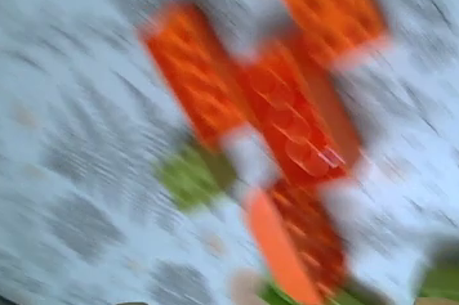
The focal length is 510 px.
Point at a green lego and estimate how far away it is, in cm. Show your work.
Pixel: (196, 174)
Edge pixels: (169, 192), (223, 154)
Size in the image = sqrt((223 - 169)**2 + (192 - 154)**2) = 66 px
Actual size ~ 3.4 cm
Depth = focal length * actual size / size in the image = 510 * 3.4 / 66 = 26.3 cm
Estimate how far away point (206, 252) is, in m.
0.296
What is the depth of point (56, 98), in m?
0.307
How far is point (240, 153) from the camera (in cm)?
25.5
